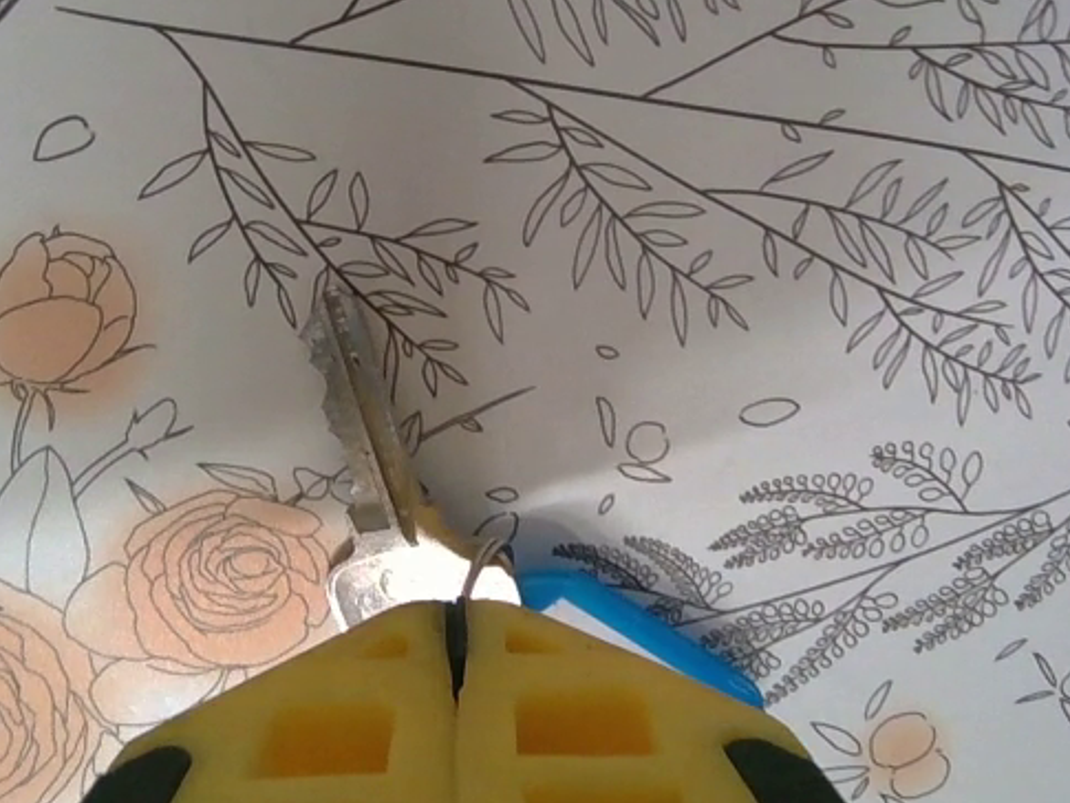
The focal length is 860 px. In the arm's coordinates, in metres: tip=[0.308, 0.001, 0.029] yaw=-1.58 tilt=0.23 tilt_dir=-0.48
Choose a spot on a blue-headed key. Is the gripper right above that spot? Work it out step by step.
Blue-headed key: pixel (360, 429)
Where the gripper would land: (437, 561)
Offset right in the picture ≈ -0.009 m
Offset up in the picture ≈ 0.019 m
Picture right, in the arm's axes = (cos(yaw), sin(yaw)) = (cos(-1.58), sin(-1.58)) = (-0.009, -1.000)
Picture up, in the arm's axes = (-sin(yaw), cos(yaw)) = (1.000, -0.009)
Move = offset right × picture right + offset up × picture up = -0.009 × (-0.009, -1.000) + 0.019 × (1.000, -0.009) = (0.019, 0.009) m
New position = tip + move = (0.308, 0.001) + (0.019, 0.009) = (0.327, 0.010) m
Distance to move = √(0.019² + 0.009²) = 0.021 m
Lined up (within 0.02 m)? 0.021 ≥ 0.02, so no
